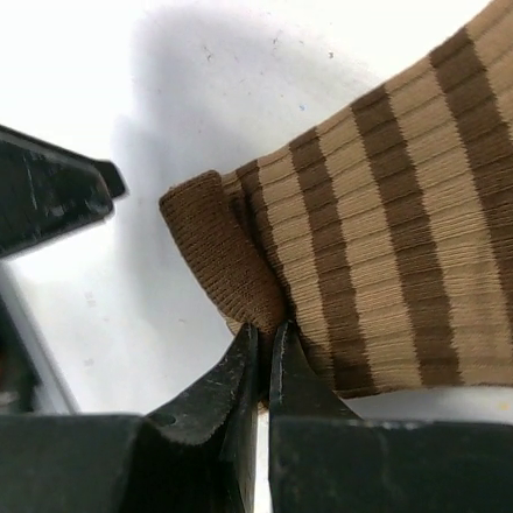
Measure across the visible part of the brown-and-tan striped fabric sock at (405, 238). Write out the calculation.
True size ≈ 8.0 cm
Edges: (405, 70), (405, 387)
Size in the image = 387 − 70 = 317 px
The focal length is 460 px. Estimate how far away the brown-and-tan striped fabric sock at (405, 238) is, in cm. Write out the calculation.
Distance from the camera = focal length × true size / size in the image = 460 × 8.0 / 317 = 11.6 cm
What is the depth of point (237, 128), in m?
0.163
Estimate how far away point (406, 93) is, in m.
0.112
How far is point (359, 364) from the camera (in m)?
0.128
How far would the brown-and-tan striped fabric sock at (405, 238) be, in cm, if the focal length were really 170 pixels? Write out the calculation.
Distance from the camera = focal length × true size / size in the image = 170 × 8.0 / 317 = 4.3 cm
